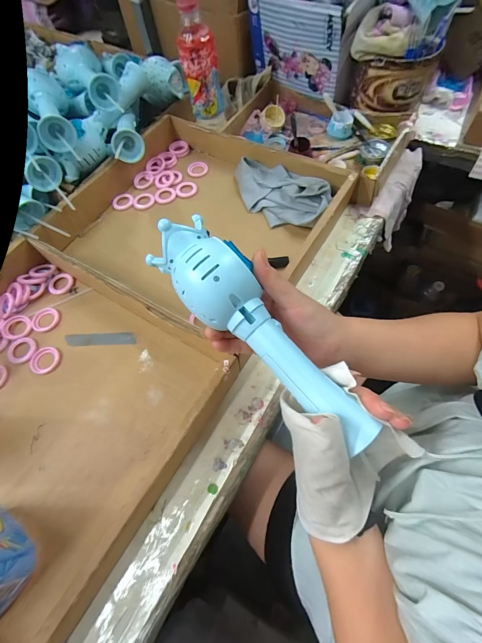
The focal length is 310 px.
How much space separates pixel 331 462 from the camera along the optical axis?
0.690ft

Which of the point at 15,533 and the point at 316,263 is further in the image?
the point at 316,263

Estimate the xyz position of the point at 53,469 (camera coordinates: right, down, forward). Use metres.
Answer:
(-0.212, 0.167, 0.347)

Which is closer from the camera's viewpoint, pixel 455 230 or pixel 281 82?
pixel 281 82

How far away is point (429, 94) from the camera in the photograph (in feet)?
1.98

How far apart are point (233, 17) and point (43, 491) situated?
0.78 metres

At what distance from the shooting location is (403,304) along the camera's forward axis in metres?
0.95

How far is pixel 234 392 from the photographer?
1.234 ft

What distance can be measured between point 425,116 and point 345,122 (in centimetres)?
16.9

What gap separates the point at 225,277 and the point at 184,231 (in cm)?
5.8

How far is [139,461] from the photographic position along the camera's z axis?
1.124 feet

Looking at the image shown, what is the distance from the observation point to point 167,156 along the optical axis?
1.901 ft

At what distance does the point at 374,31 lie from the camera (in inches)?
18.93

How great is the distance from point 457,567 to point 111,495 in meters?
0.31

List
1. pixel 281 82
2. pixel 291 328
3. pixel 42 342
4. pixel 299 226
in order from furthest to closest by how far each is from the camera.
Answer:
pixel 281 82, pixel 299 226, pixel 42 342, pixel 291 328

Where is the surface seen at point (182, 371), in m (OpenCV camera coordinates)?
(-0.073, 0.063, 0.384)

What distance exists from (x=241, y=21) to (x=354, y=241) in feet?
1.48

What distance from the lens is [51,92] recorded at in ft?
1.69

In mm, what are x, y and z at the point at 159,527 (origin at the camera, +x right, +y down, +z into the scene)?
(-84, 212, 316)

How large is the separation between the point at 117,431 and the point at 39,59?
2.870ft

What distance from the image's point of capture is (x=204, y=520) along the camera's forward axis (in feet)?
1.04

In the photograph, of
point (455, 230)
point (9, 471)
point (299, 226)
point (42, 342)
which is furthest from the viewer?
point (455, 230)
